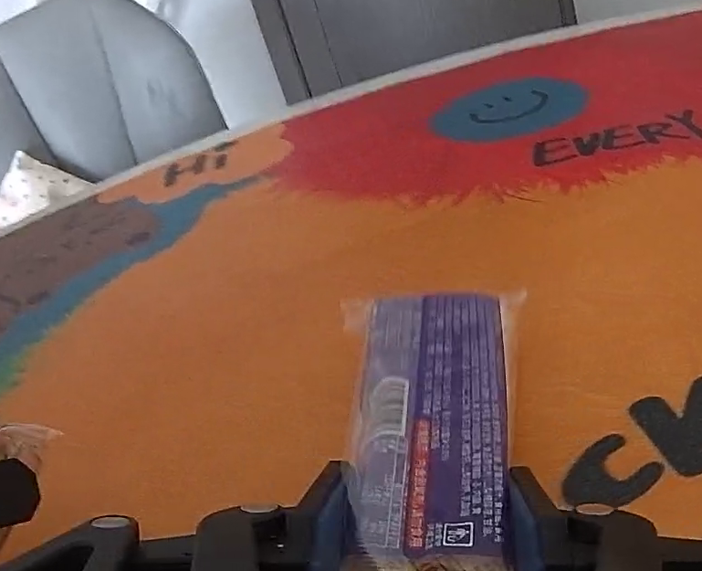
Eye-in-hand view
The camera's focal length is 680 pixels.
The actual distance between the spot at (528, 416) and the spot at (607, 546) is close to 121 millimeters.
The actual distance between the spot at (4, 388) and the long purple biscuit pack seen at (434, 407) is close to 262 millimeters.
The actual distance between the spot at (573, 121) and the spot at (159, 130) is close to 705 millimeters.
